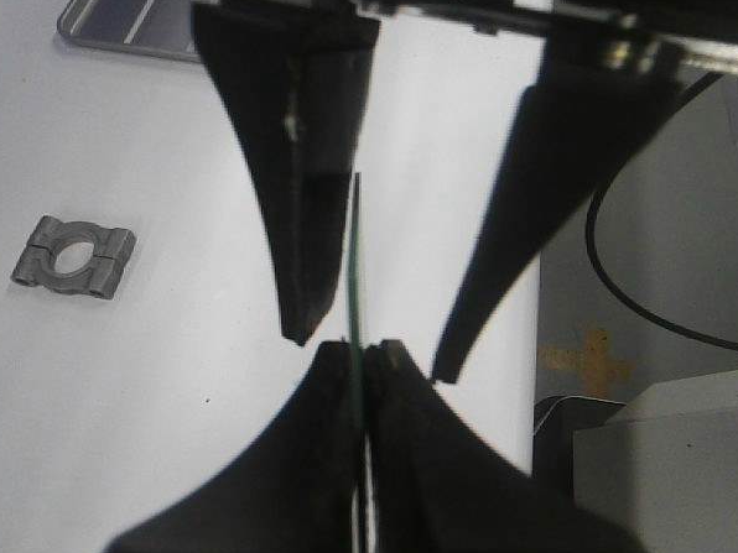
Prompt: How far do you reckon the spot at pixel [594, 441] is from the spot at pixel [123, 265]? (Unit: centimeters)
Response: 64.3 cm

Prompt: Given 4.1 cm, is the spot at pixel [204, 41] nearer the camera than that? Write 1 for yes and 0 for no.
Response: 0

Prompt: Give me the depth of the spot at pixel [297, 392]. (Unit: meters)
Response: 0.103 m

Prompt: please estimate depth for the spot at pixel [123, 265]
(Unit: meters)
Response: 0.324 m

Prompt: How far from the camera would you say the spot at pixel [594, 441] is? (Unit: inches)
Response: 30.4 in

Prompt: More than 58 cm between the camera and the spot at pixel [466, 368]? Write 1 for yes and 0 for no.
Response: 0

